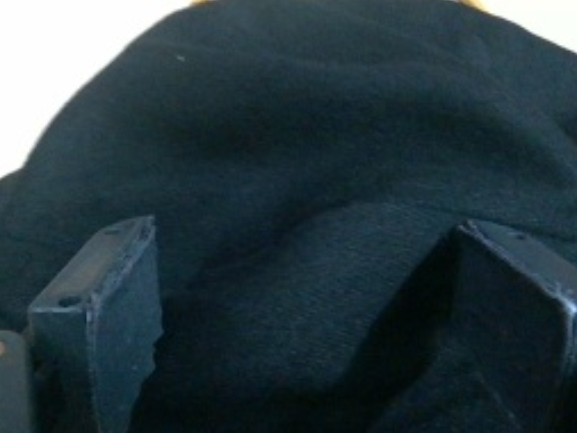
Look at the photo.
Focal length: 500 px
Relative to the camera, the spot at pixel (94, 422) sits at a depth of 7 cm.
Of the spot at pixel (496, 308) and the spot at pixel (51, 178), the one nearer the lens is the spot at pixel (496, 308).
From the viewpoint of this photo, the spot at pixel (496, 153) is 12 cm away.
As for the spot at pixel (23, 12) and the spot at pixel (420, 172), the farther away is the spot at pixel (23, 12).
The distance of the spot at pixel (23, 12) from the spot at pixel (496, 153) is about 22 cm.
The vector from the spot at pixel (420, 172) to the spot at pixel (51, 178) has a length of 9 cm.
